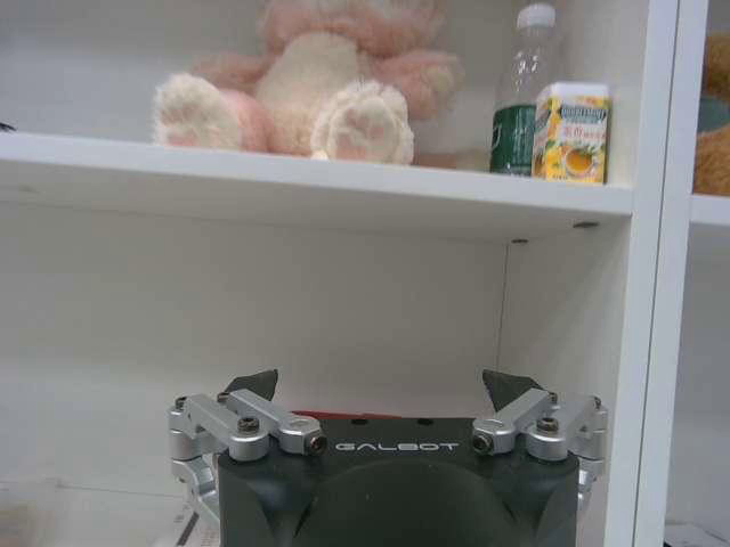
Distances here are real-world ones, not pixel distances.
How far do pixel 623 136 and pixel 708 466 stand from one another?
453mm

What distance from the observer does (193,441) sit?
0.510 feet

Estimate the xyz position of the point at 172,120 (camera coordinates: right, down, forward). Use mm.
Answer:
(-133, -112, 317)

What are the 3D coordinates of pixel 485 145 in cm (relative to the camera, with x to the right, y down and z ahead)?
(14.4, -15.0, 50.8)

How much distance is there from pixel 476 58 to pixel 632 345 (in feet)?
1.24

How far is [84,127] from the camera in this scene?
51.6 centimetres

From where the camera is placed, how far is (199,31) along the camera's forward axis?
516 mm

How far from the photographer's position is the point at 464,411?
521mm

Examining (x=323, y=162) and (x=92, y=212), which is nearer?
(x=323, y=162)

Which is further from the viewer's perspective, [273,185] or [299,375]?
[299,375]

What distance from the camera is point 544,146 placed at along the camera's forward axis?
0.32 metres

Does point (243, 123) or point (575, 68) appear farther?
point (575, 68)

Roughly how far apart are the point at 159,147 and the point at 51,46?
381 mm

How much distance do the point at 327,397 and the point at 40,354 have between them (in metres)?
0.34

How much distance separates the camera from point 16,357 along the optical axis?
51.5cm

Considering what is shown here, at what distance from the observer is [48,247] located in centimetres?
51.6

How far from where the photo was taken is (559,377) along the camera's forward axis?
362mm

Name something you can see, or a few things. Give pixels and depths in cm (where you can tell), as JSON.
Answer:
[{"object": "pink plush toy", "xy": [309, 81], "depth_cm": 38.3}, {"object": "green-labelled clear bottle", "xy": [522, 98]}, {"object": "small yellow carton", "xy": [572, 130], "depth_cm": 31.5}]
